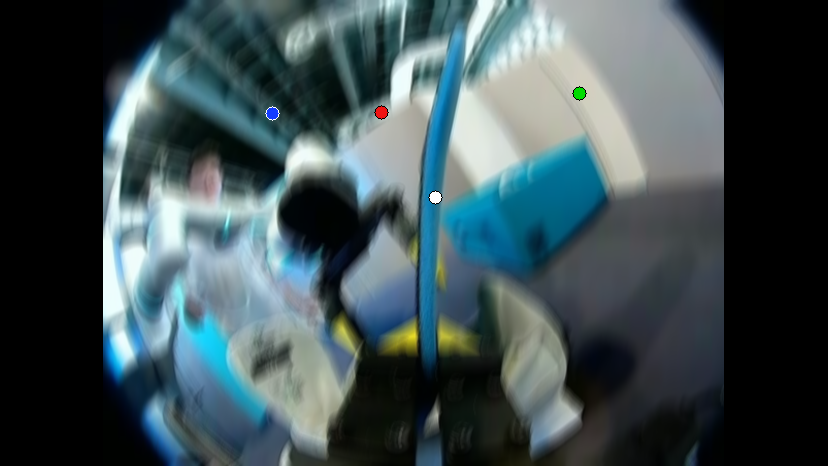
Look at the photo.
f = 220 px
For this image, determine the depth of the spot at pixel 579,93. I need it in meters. 1.33
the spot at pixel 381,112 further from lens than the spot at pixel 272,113 yep
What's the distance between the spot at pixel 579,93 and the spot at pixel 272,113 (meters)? 5.46
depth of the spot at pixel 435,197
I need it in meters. 0.08
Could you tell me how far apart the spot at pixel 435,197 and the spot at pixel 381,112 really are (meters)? 5.89
